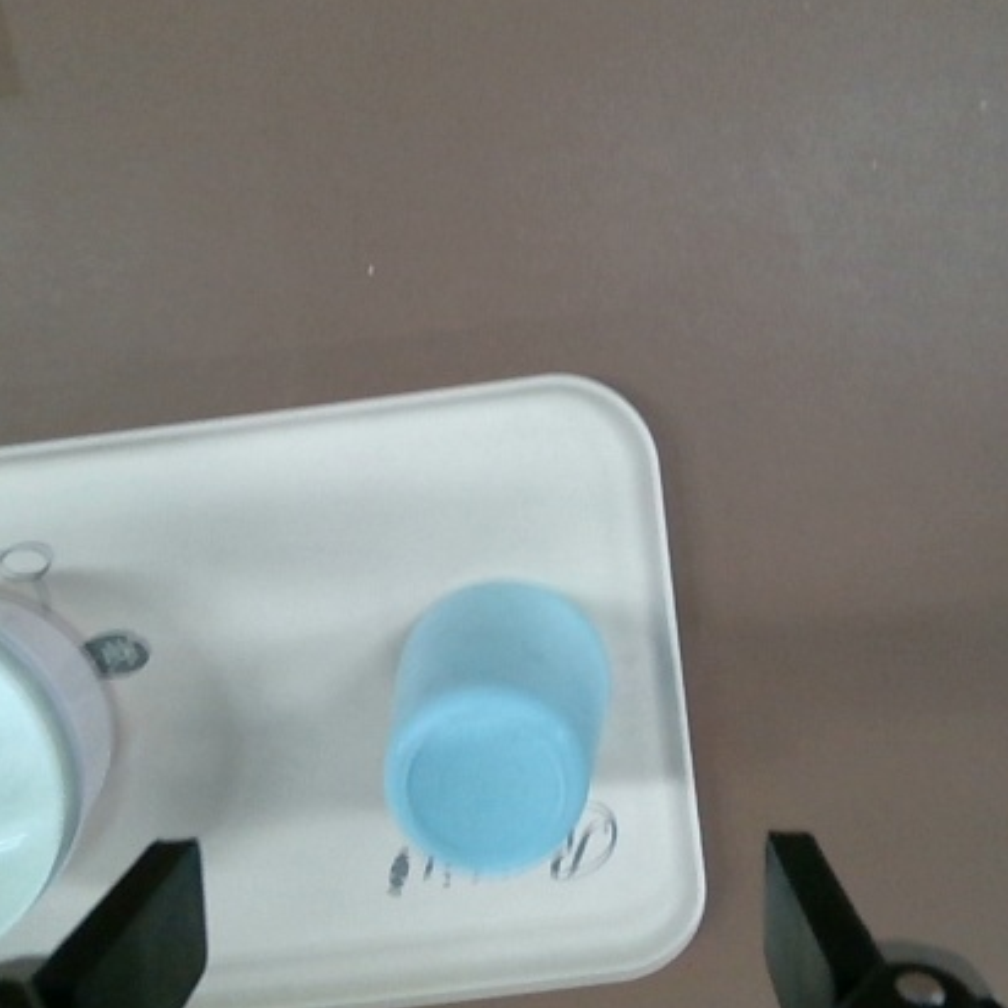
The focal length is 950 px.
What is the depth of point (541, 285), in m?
0.318
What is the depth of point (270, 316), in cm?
32.0
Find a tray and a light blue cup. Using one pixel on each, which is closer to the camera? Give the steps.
Tray: at (272, 551), depth ≈ 33.0 cm
Light blue cup: at (505, 674), depth ≈ 26.5 cm
Compare the depths: 26.5 < 33.0
Closer: light blue cup
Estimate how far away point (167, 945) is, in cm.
13.7
